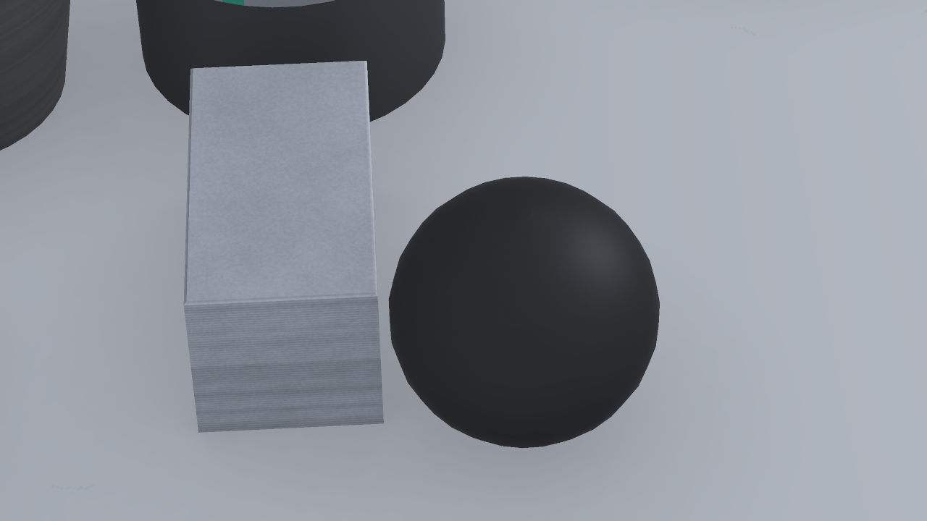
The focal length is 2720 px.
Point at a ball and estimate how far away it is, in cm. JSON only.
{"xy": [523, 312], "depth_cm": 54.3}
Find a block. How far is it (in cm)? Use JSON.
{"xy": [282, 248], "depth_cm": 57.0}
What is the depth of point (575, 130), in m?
0.657
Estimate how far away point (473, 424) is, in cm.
55.8
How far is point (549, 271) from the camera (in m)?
0.544
